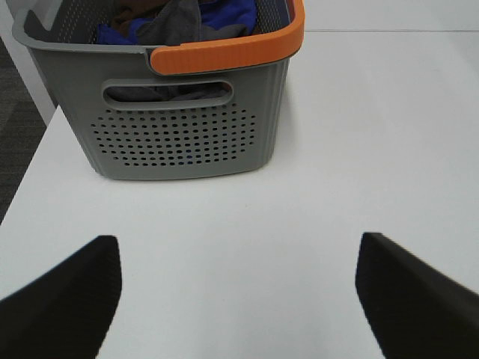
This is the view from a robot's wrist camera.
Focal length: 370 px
> how far left right up down to get on the towel seen at [176, 25]
2.7 inches to the left and 2.7 inches up
> how far do I still have to push forward to be even with the towel seen at [176, 25]
around 14.9 inches
> The grey basket seen at [188, 143], left of the hand or right of it?
left
> how far forward along the approach axis is the grey basket seen at [188, 143] relative to the finger tips
around 11.2 inches
